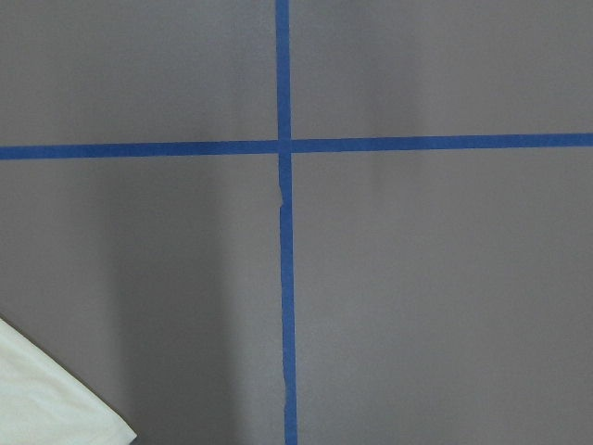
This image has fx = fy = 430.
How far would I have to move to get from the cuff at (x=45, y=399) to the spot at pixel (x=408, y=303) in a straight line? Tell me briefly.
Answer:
roughly 29.4 cm
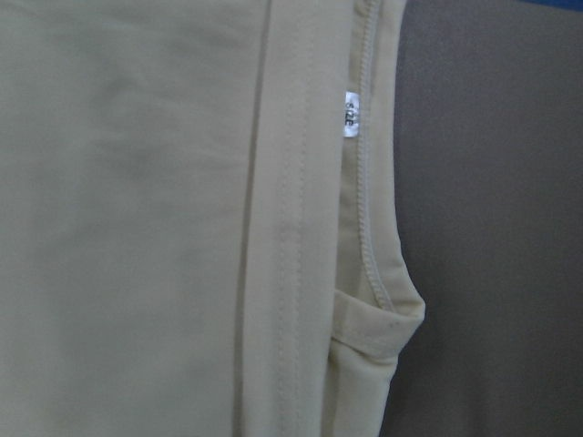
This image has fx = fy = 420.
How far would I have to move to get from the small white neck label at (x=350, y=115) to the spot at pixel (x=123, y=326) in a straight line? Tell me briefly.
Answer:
roughly 12.4 cm
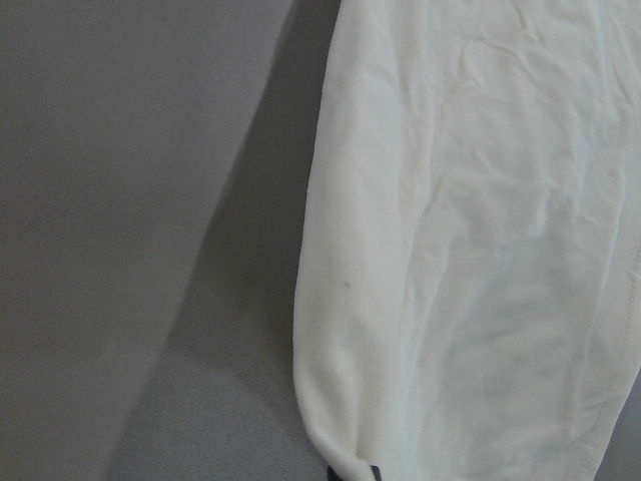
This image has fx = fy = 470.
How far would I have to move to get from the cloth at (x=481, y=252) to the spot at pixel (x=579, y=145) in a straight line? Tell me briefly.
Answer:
roughly 10.0 cm
